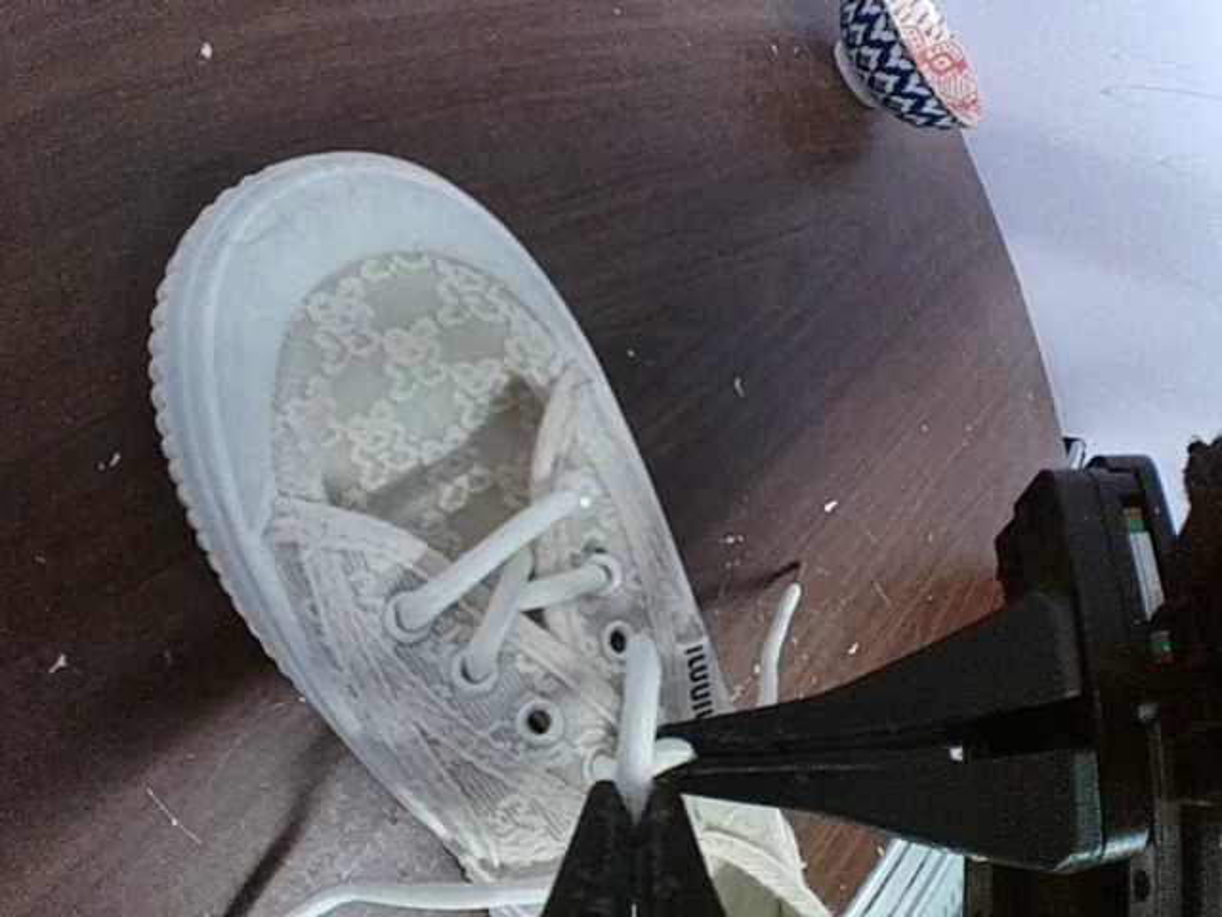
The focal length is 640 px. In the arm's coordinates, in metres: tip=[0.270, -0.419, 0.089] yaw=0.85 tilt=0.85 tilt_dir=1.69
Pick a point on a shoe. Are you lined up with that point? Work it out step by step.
Shoe: pixel (417, 497)
Going straight down, the gripper lands at: (561, 778)
Gap right in the image ≈ -0.021 m
Gap up in the image ≈ 0.054 m
Image right, in the arm's axes = (cos(yaw), sin(yaw)) = (cos(0.85), sin(0.85)) = (0.660, 0.751)
Image up, in the arm's axes = (-sin(yaw), cos(yaw)) = (-0.751, 0.660)
Move = gap right · image right + gap up · image up = -0.021 · (0.660, 0.751) + 0.054 · (-0.751, 0.660) = (-0.054, 0.020) m
Target = tip + move = (0.270, -0.419) + (-0.054, 0.020) = (0.216, -0.399) m
Distance to move = √((-0.054)² + 0.020²) = 0.058 m
Lined up (within 0.02 m)? 0.058 ≥ 0.02, so no
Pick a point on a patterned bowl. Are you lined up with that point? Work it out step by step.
Patterned bowl: pixel (902, 62)
Going straight down, the gripper lands at: (561, 778)
Gap right in the image ≈ 0.183 m
Gap up in the image ≈ 0.291 m
Image right, in the arm's axes = (cos(yaw), sin(yaw)) = (cos(0.85), sin(0.85)) = (0.660, 0.751)
Image up, in the arm's axes = (-sin(yaw), cos(yaw)) = (-0.751, 0.660)
Move = gap right · image right + gap up · image up = 0.183 · (0.660, 0.751) + 0.291 · (-0.751, 0.660) = (-0.098, 0.329) m
Target = tip + move = (0.270, -0.419) + (-0.098, 0.329) = (0.172, -0.090) m
Distance to move = √((-0.098)² + 0.329²) = 0.343 m
Lined up (within 0.02 m)? 0.343 ≥ 0.02, so no
